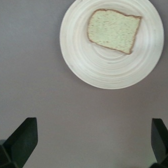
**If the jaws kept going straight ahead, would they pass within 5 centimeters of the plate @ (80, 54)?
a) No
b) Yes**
a

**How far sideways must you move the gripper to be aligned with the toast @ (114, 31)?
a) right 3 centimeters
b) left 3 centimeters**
a

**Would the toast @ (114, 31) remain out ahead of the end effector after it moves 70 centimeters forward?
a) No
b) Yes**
a

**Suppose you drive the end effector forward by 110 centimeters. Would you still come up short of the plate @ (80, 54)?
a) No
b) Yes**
a

